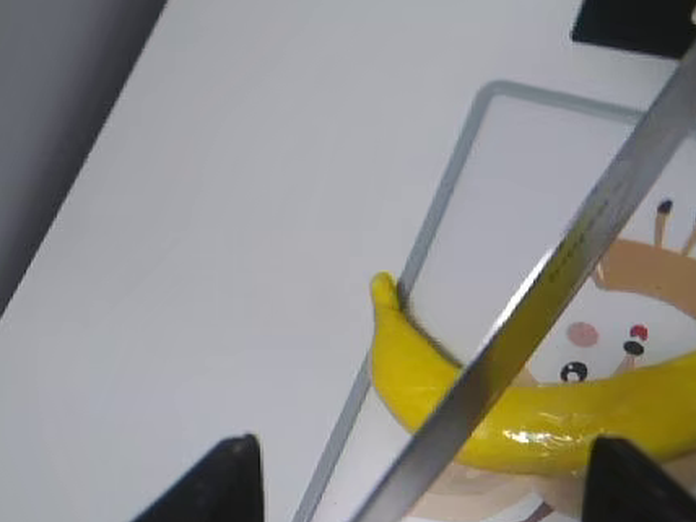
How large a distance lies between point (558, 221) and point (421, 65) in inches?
4.58

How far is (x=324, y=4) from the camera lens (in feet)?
1.472

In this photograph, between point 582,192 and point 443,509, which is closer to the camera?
point 443,509

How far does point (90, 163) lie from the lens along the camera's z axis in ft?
1.523

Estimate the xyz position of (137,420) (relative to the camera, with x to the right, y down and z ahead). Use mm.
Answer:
(-102, 78, 398)

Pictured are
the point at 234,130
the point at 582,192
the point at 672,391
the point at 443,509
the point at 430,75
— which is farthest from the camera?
the point at 234,130

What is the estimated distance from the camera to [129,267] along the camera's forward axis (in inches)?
16.98

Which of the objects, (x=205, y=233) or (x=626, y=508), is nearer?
(x=626, y=508)

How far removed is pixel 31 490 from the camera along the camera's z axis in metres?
0.404

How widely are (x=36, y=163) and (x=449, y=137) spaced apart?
0.230 metres

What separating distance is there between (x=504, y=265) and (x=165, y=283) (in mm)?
177

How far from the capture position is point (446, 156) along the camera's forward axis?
39.1 centimetres

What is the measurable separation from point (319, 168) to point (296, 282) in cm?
6.2

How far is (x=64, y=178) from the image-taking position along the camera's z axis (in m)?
0.476

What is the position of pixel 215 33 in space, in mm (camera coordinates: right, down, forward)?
(-75, -129, 468)

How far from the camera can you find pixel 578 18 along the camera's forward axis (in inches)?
15.43

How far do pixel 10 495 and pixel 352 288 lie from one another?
0.648 ft

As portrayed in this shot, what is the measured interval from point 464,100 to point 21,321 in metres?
0.261

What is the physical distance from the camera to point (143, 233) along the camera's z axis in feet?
1.431

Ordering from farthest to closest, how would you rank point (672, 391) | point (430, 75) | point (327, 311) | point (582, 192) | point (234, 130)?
point (234, 130)
point (430, 75)
point (327, 311)
point (582, 192)
point (672, 391)

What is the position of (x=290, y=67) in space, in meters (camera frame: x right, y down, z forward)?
(-0.031, -0.105, 0.442)

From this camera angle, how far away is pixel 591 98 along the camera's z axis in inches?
14.79

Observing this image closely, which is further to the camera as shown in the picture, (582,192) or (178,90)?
(178,90)
